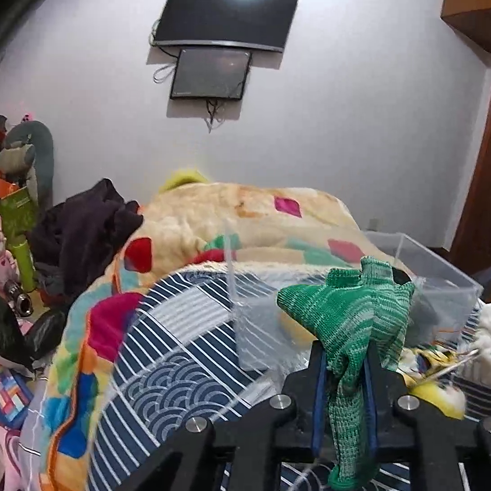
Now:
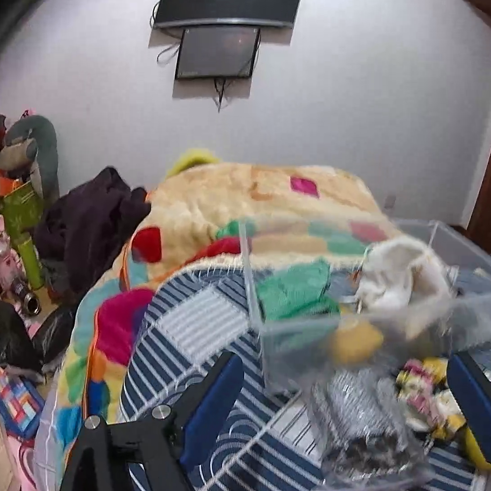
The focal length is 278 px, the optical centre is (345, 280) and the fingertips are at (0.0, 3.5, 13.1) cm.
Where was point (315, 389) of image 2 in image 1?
[282, 366]
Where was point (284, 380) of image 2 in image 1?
[255, 360]
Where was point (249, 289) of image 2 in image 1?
[230, 288]
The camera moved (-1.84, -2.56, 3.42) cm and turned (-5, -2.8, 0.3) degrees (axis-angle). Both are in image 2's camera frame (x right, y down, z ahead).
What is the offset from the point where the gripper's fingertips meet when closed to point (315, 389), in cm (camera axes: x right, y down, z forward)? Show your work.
In image 1: (282, 366)
Lens distortion: small
With the camera's turn undone = (282, 366) rotated by (5, 2.8, -0.3) degrees = (298, 340)
Disparity in y = 340 - 389 = -49 px
Pixels from centre = 340 - 280 = 60 px
Depth = (focal length · move down - pixels from centre · move ahead) / disparity = (278 · (-2.56) - 60 · 3.42) / (-49) = (-711.68 - 205.2) / (-49) = -916.88 / (-49) = 18.7 cm
Right of the camera ≈ -2.2 cm
Down from the camera ≈ 7.8 cm
Offset = (right, down, depth) - fingertips = (-2.2, 7.8, 18.7) - (0.0, 3.5, 13.1) = (-2.2, 4.3, 5.6) cm
Between the fingers? no
